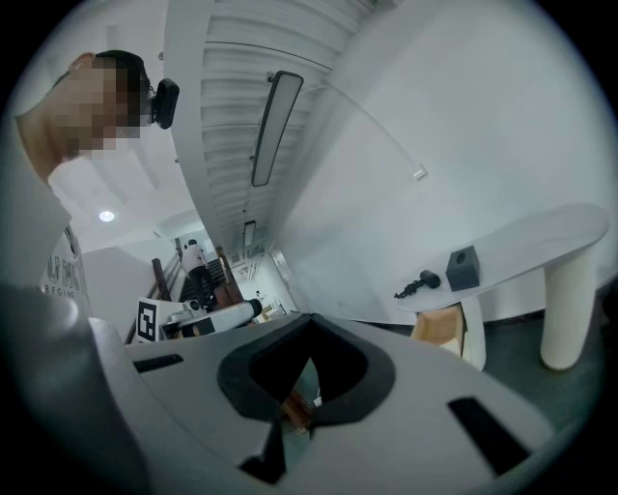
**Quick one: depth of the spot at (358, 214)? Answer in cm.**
133.9 centimeters

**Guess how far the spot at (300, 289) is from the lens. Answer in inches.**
130.8 inches

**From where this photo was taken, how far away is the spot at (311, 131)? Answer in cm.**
139.1 centimeters

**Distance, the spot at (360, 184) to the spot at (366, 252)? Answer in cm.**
67.0 centimeters

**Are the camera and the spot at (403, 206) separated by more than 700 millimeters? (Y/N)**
Y

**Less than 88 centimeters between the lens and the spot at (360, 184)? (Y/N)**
N

